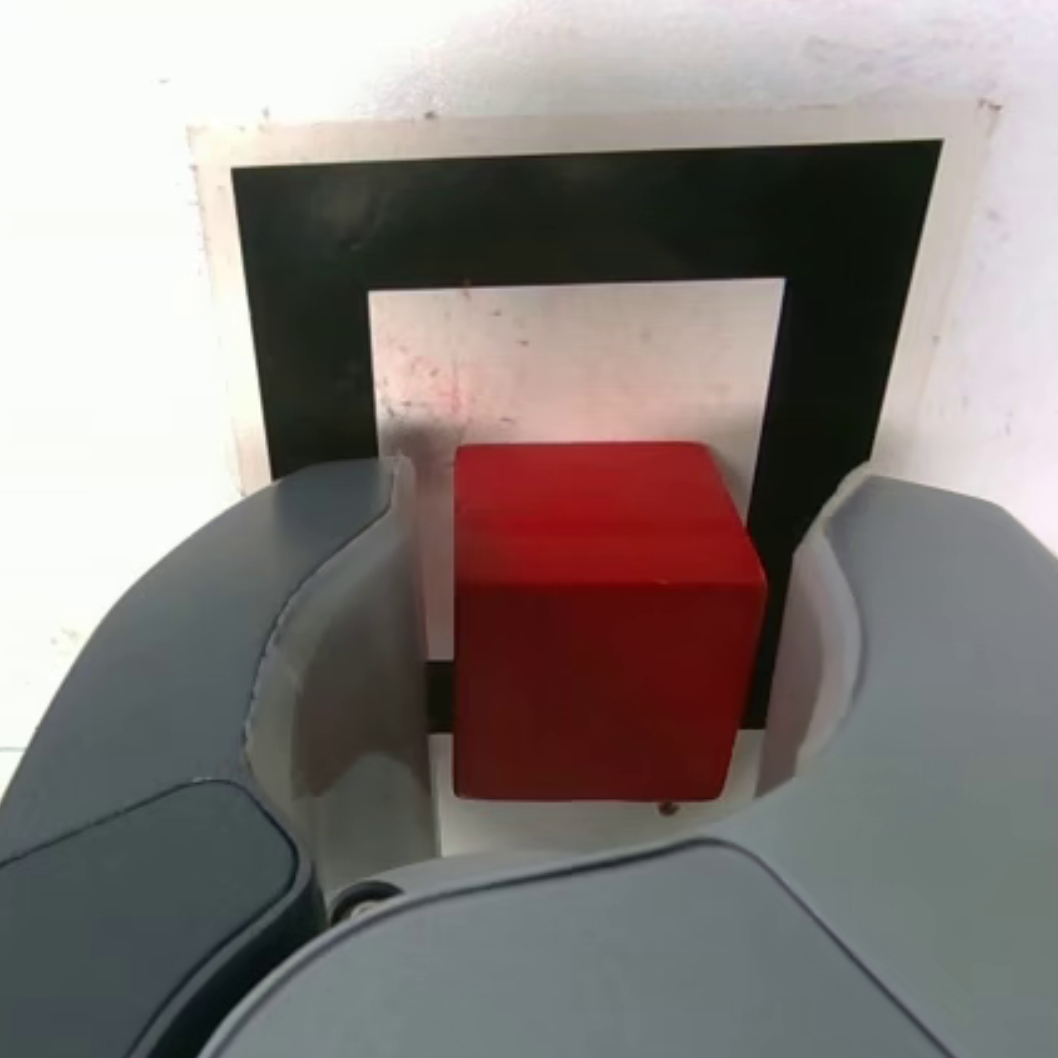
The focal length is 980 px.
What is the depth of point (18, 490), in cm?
16.7
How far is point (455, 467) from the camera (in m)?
0.153
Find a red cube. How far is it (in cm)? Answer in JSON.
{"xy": [607, 570], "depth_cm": 12.6}
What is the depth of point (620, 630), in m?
0.127
